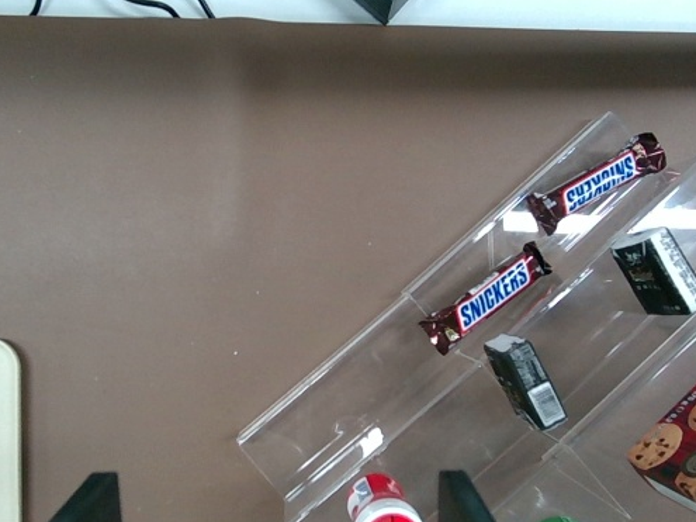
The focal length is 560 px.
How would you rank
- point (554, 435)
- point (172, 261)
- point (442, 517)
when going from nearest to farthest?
point (442, 517)
point (554, 435)
point (172, 261)

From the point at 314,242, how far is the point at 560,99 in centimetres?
31.8

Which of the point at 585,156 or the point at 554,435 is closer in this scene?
the point at 554,435

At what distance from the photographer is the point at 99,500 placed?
120mm

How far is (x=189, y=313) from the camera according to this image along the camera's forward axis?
0.587 m

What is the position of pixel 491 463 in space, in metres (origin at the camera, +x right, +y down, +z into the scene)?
(0.152, 0.216, 0.595)

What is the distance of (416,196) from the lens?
0.620 meters

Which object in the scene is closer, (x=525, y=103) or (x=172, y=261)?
(x=172, y=261)

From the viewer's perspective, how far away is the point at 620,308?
0.610 meters

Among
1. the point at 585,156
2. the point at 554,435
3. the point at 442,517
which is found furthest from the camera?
the point at 585,156

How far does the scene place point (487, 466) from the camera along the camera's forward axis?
0.595m

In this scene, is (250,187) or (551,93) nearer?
(250,187)

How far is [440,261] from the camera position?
610 mm

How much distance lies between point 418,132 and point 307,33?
0.536 ft

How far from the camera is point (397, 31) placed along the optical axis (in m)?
0.636

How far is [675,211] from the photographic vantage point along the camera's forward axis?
1.960ft

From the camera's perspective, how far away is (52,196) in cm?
58.3

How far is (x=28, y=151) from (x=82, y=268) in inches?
5.36

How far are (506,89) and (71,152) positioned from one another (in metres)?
0.480

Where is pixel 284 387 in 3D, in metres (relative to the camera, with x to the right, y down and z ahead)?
(-0.068, 0.136, 0.591)

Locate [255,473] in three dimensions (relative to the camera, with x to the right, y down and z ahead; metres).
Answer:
(-0.099, 0.228, 0.586)

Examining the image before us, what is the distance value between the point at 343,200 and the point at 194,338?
219 millimetres

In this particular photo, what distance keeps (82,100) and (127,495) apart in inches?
16.68
